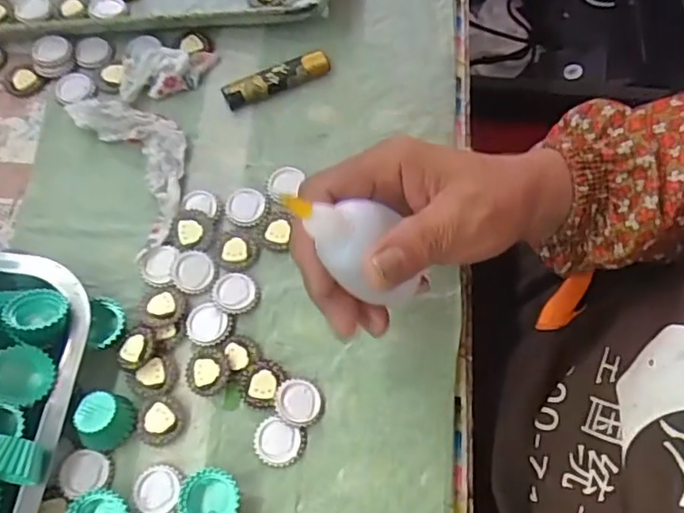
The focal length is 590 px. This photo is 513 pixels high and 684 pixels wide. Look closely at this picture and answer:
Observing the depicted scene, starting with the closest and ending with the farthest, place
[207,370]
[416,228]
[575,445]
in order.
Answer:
[416,228] → [575,445] → [207,370]

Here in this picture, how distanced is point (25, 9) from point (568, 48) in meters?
0.580

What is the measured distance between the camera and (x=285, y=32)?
44.6 cm

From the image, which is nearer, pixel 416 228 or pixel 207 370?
pixel 416 228

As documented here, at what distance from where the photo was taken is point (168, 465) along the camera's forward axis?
334mm

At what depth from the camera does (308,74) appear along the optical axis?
1.416 feet

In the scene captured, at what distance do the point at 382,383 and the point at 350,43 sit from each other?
25.6 centimetres

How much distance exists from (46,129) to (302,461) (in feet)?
0.958

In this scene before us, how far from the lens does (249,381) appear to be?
1.139ft

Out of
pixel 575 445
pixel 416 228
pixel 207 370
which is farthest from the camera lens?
pixel 207 370

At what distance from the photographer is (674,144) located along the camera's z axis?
33.4cm

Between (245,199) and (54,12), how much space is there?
21.8 centimetres

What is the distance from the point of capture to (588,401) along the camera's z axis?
1.063ft

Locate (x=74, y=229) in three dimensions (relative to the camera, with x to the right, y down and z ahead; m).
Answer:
(-0.178, -0.018, 0.394)

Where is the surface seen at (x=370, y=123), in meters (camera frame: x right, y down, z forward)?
(0.020, -0.094, 0.421)

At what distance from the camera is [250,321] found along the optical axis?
37.1cm

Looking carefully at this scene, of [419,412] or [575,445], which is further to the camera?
[419,412]

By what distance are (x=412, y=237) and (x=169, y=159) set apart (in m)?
0.214

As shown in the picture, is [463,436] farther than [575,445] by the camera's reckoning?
Yes

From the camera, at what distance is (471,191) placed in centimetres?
27.6

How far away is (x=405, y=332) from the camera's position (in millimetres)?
364

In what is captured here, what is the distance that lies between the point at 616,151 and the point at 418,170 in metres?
0.120

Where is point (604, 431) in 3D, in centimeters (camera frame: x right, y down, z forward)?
(13.8, 9.2, 31.2)
